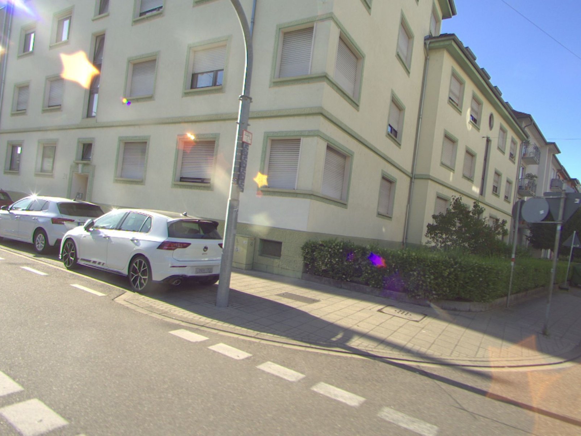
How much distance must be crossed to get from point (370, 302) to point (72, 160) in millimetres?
15378

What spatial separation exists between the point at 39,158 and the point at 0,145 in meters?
4.80

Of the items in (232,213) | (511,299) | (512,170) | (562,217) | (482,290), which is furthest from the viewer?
(512,170)

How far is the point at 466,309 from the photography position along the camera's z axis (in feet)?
26.4

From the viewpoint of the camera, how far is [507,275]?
29.4 feet

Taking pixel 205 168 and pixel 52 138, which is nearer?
pixel 205 168

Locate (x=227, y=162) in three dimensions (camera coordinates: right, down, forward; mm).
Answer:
(-1989, -1678, 11522)

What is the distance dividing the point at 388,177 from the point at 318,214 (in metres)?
5.92

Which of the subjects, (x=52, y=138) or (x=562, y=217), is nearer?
(x=562, y=217)

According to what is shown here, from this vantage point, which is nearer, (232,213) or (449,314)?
(232,213)

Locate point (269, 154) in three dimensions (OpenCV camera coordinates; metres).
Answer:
(-0.61, -1.81, 10.81)

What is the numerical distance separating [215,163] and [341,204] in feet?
14.1

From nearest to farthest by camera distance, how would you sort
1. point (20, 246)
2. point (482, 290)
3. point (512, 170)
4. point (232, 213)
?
point (232, 213), point (482, 290), point (20, 246), point (512, 170)

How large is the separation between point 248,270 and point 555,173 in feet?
156

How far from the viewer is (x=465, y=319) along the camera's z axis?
756 cm

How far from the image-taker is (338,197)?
11.6 meters

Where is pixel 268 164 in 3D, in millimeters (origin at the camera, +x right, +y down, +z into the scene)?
(-639, -1543, 10778)

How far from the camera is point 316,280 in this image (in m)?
9.38

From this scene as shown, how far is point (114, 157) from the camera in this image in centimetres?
1499

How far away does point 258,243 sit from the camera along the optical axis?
10549mm

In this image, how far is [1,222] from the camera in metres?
10.6

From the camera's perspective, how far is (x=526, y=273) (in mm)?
11162

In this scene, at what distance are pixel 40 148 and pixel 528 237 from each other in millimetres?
36370
